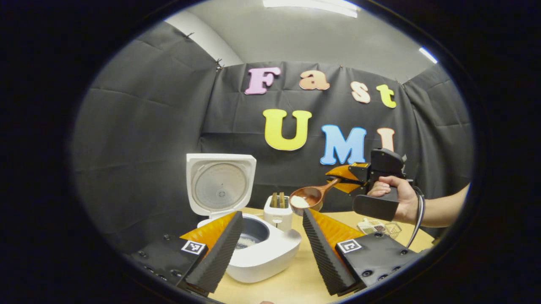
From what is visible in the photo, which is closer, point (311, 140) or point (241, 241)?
point (241, 241)

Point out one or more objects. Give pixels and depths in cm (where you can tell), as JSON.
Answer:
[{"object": "rice cooker", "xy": [253, 249], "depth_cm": 25.5}, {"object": "spoon", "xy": [310, 196]}, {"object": "counter", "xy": [283, 286]}, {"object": "toaster", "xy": [278, 211], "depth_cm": 53.5}]

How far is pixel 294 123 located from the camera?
94.1cm

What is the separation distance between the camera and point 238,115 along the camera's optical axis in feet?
3.223

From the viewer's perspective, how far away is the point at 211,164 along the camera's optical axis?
38.1 cm

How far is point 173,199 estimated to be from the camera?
0.699 metres

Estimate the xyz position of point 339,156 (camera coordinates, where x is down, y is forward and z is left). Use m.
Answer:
(0.014, 0.886, -0.489)

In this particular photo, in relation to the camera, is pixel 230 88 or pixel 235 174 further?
pixel 230 88

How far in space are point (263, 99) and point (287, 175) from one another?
0.677 metres

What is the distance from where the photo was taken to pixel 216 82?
1028 mm

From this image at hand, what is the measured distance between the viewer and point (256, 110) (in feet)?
3.196

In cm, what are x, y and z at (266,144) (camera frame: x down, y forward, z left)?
(-7.8, 94.7, 3.7)

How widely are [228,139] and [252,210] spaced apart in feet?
1.990

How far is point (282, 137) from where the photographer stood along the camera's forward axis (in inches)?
37.03

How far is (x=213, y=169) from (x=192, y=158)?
8.7 cm

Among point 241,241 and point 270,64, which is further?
point 270,64

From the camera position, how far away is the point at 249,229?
46.2cm

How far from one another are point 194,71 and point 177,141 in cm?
68.3
